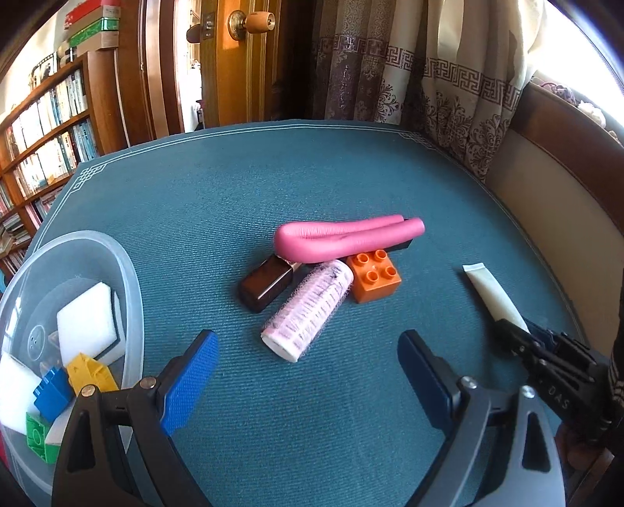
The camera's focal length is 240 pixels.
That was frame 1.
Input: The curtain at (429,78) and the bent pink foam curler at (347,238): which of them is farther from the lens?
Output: The curtain lies farther out.
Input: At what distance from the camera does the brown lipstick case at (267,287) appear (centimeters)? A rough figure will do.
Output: Estimated at 15 cm.
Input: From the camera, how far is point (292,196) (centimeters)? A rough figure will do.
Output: About 24 cm from the camera.
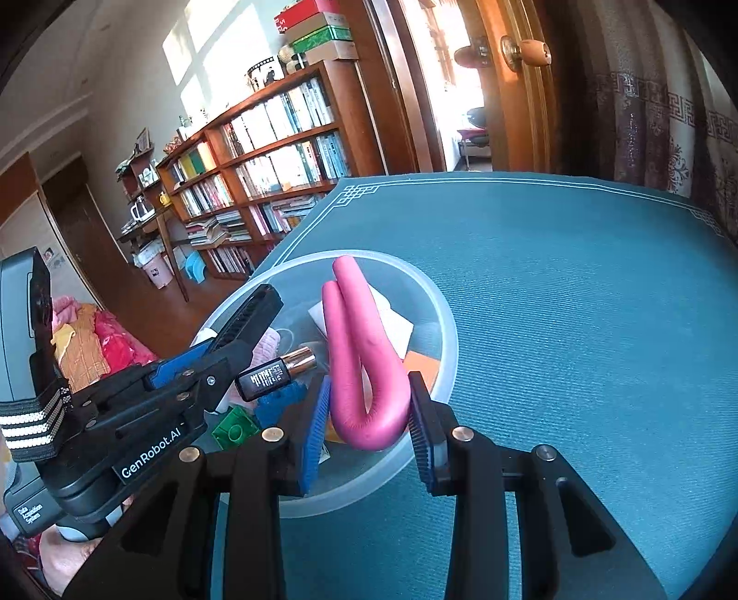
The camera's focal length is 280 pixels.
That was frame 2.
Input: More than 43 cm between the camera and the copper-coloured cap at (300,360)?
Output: No
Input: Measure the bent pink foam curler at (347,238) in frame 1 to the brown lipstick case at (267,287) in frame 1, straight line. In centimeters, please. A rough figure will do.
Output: Looks like 6 cm.
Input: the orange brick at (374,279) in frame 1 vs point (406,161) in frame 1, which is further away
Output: I think point (406,161) in frame 1.
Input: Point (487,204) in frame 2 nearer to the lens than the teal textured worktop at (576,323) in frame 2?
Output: No
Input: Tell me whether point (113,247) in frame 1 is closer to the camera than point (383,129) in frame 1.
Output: Yes
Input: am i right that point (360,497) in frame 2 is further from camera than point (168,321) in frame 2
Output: No
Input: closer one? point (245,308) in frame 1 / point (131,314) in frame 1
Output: Point (131,314) in frame 1 is closer.
